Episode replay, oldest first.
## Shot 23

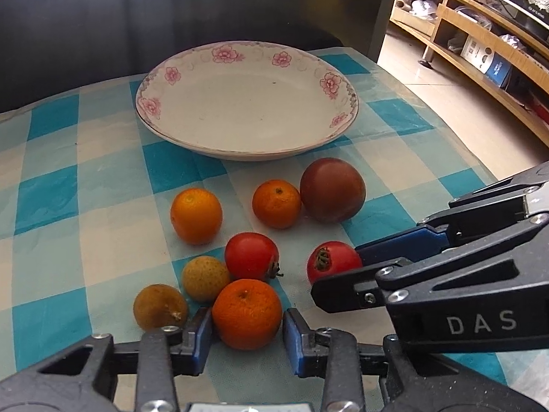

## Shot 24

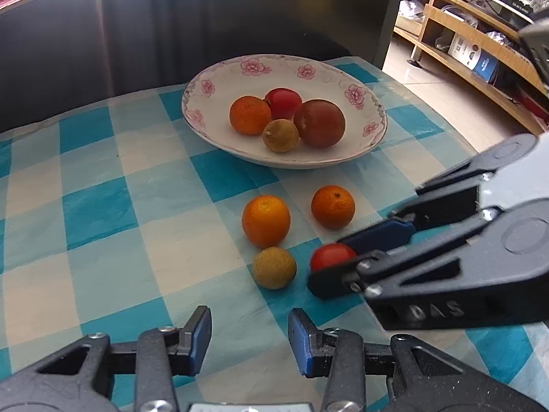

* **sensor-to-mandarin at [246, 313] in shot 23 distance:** 0.135 m
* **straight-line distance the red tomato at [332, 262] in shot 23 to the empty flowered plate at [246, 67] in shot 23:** 0.233 m
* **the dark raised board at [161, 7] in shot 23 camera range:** 0.251 m
